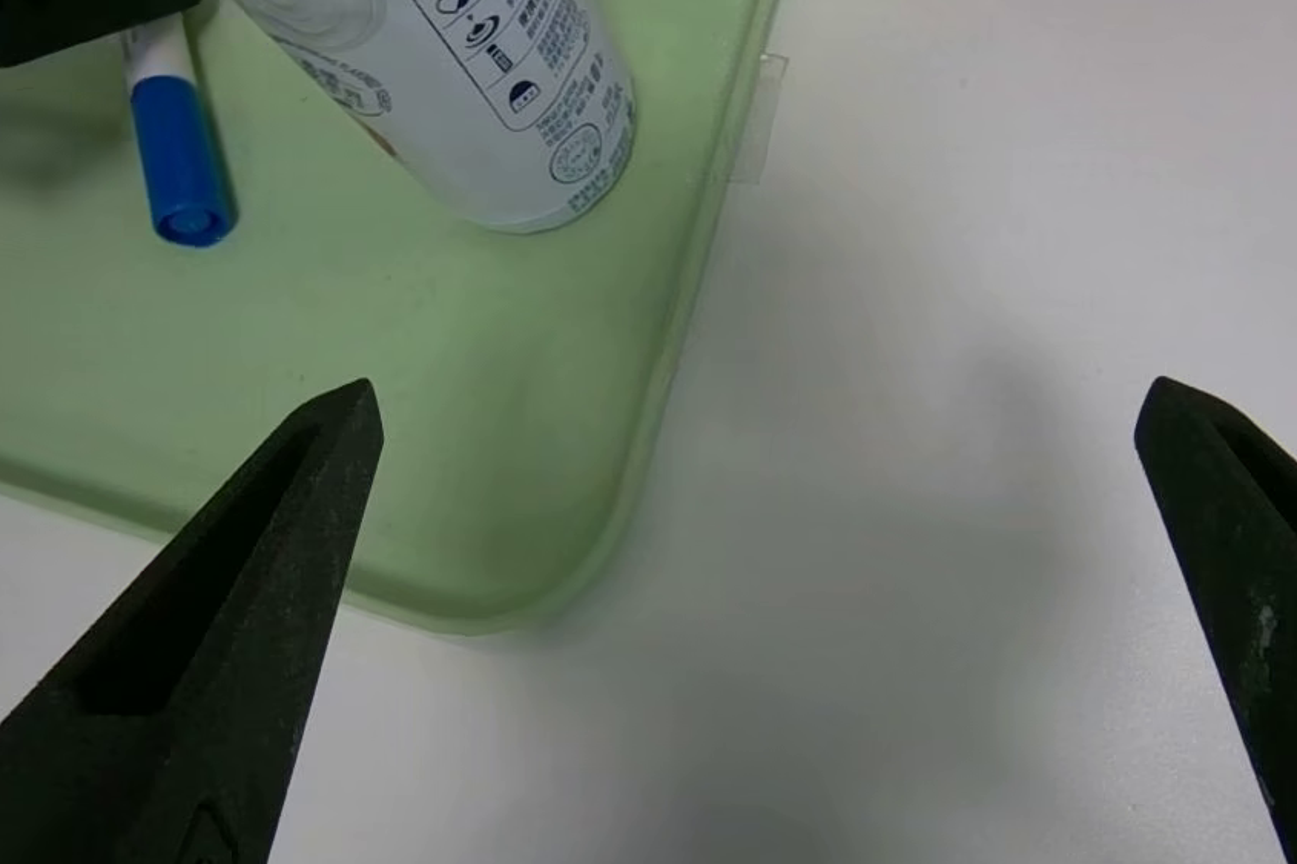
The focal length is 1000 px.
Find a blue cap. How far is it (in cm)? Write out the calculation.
Position in the image: (194, 220)
Edges: (154, 78), (202, 246)
Size in the image = sqrt((202 - 154)^2 + (246 - 78)^2) = 175 px
Real size ≈ 4.0 cm
Distance from the camera = focal length * real size / size in the image = 1000 * 4.0 / 175 = 22.9 cm
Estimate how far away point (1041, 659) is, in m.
0.182
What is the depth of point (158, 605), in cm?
8.1
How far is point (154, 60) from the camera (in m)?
0.235
